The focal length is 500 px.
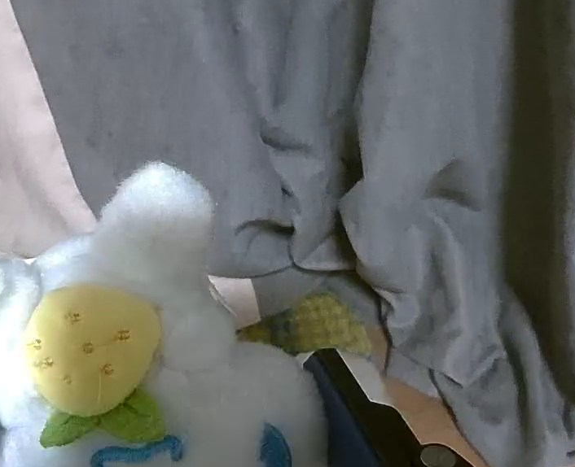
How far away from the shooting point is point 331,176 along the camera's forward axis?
16.73 inches

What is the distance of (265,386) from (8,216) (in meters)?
0.377

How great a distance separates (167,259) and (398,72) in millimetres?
247

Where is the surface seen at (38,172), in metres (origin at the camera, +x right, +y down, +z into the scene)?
(-0.223, -0.056, 0.414)

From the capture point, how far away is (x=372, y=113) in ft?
1.041

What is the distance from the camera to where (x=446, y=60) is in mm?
305

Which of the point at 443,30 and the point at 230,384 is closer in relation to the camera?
the point at 230,384

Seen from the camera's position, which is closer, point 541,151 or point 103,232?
point 103,232

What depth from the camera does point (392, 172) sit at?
33.4 centimetres

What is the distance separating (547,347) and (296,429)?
1.270ft

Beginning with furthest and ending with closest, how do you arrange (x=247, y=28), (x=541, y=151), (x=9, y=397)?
(x=541, y=151), (x=247, y=28), (x=9, y=397)

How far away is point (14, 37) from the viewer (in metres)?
0.351

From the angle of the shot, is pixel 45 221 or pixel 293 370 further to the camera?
pixel 45 221

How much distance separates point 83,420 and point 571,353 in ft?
1.278

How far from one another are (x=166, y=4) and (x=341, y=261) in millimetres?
295

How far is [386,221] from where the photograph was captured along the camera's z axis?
363 mm

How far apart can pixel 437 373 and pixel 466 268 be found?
96 millimetres

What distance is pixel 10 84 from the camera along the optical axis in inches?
14.55

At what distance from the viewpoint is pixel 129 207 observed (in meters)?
0.097

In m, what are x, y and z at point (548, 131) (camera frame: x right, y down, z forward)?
(0.224, -0.081, 0.376)

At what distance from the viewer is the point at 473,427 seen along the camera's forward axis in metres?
0.399

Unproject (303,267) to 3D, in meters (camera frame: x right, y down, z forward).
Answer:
(0.016, 0.033, 0.490)

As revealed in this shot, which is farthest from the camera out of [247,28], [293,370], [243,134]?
[243,134]
